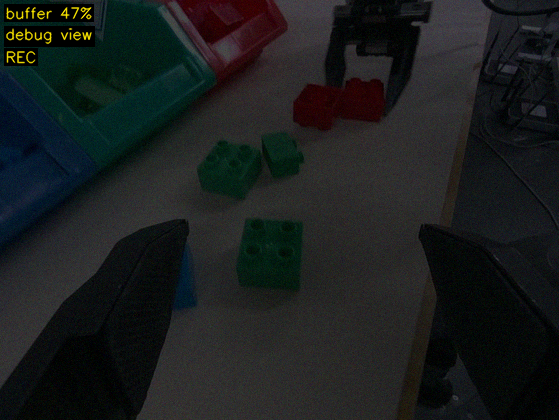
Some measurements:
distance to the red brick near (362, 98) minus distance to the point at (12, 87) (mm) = 74
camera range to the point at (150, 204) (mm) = 220
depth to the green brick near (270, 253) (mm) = 170
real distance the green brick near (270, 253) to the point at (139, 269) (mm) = 105
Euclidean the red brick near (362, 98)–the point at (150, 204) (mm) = 173
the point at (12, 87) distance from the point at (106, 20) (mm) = 148
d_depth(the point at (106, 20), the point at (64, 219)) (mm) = 81
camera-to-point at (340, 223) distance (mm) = 200
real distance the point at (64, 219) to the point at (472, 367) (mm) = 231
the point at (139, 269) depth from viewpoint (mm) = 68
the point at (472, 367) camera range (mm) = 76
